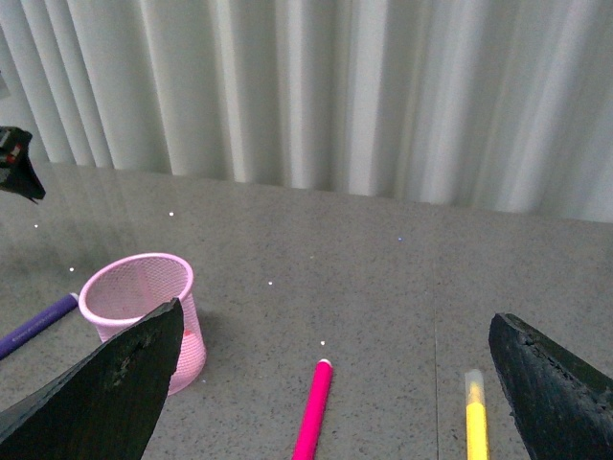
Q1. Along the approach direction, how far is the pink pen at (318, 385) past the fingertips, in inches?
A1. It's 5.7 in.

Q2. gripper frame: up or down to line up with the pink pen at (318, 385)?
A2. Move the gripper down.

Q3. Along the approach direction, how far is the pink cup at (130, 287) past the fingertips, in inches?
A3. It's 7.9 in.

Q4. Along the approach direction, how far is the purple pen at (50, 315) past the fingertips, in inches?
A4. It's 9.2 in.

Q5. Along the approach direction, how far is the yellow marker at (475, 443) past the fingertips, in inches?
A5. It's 3.7 in.

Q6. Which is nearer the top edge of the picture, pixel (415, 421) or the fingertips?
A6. The fingertips are nearer the top of the picture than pixel (415, 421).

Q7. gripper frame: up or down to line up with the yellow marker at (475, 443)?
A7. It's down in the gripper's frame.

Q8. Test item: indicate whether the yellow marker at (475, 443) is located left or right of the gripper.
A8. Right, no doubt.

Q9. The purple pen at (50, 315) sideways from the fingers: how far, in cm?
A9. Close to 28.6 cm left.

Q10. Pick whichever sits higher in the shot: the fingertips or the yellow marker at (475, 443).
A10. The fingertips are higher in the shot.

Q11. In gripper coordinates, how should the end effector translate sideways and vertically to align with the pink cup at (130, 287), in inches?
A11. Go 6.7 in left and 5.7 in down.

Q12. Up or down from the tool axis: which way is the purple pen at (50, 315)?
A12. You'd move down.

